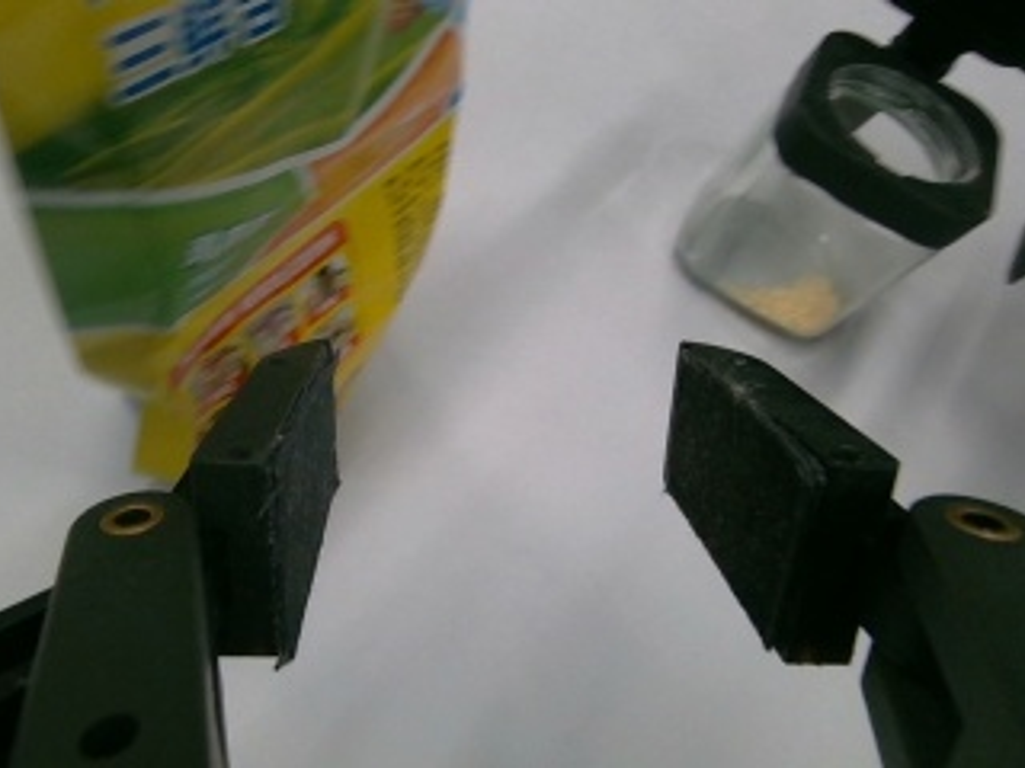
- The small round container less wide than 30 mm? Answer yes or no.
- no
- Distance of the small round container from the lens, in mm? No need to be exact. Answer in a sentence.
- The range from the camera to the small round container is 227 mm.
